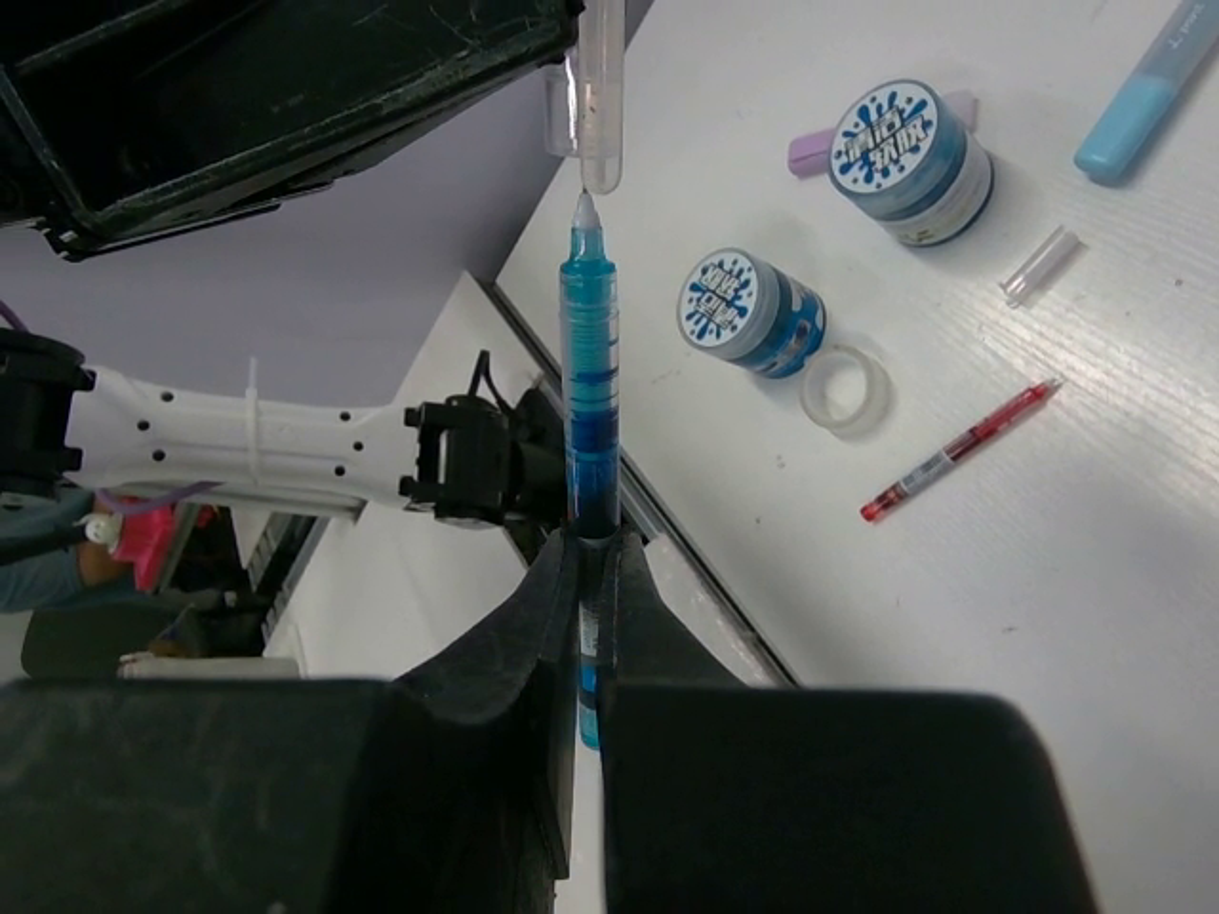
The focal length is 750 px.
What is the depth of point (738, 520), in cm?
49.1
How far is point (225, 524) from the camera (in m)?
1.395
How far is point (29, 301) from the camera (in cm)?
60.2
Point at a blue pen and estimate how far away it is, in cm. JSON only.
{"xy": [1139, 105], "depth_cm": 34.8}
